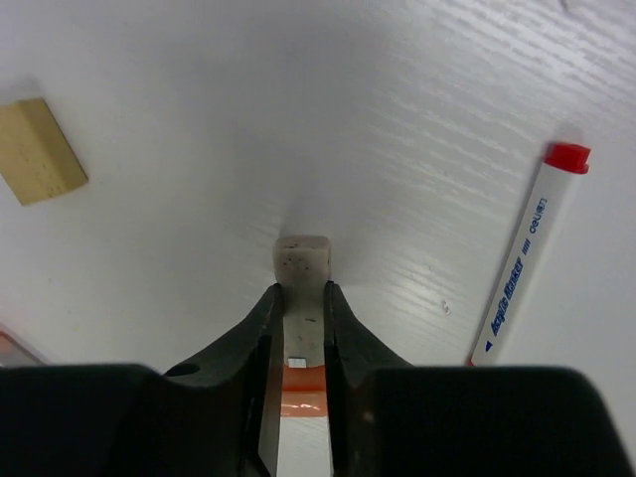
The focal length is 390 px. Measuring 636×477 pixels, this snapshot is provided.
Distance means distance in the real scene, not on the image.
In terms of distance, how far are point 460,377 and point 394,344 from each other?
0.140 m

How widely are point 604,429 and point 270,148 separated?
0.120 meters

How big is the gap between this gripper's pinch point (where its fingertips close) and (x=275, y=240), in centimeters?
2.3

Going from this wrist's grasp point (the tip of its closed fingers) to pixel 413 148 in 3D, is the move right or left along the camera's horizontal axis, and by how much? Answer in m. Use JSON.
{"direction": "right", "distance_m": 0.036}

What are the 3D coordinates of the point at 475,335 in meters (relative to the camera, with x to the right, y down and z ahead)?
(0.064, 0.039, 0.160)

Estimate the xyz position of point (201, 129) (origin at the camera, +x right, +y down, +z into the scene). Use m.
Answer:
(-0.040, -0.038, 0.133)

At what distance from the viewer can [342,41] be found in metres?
0.116

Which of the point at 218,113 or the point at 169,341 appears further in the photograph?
the point at 169,341

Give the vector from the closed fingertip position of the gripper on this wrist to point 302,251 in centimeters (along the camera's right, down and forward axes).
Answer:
(-0.1, -1.5, -0.9)

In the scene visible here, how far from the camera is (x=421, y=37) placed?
4.46 inches

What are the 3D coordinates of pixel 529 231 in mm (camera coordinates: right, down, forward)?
(71, -4, 133)

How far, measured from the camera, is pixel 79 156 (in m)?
0.143

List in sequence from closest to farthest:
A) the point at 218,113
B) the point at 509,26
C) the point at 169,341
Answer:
the point at 509,26 → the point at 218,113 → the point at 169,341

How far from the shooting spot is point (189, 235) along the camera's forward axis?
15.3cm

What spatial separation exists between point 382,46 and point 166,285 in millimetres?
124

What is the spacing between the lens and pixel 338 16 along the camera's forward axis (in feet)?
0.371

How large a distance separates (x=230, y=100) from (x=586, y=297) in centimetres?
14.8

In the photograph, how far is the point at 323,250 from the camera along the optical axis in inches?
5.52

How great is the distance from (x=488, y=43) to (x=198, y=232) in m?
0.117

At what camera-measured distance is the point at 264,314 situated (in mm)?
109

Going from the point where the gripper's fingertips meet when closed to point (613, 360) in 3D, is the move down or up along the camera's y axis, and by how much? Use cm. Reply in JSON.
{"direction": "down", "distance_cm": 2.9}

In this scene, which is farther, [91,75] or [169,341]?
[169,341]

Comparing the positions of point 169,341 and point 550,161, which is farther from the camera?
point 169,341

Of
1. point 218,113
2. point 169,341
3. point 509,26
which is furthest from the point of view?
point 169,341

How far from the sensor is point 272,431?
9.0cm

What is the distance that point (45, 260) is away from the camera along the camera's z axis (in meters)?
0.168

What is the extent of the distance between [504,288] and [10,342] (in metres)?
0.223
